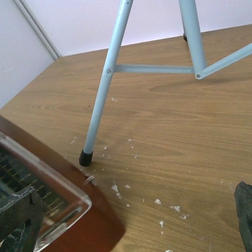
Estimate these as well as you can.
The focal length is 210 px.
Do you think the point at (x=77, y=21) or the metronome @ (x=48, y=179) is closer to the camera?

It looks like the metronome @ (x=48, y=179) is nearer.

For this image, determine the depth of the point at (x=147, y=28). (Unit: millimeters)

Approximately 601 millimeters.

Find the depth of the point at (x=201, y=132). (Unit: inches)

The point at (x=201, y=132) sits about 11.3 inches away.

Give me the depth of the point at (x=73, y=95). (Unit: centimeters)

Looks like 54.6 centimeters.

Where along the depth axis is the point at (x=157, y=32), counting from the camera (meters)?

0.593 meters.

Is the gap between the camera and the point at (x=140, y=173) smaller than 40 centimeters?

yes

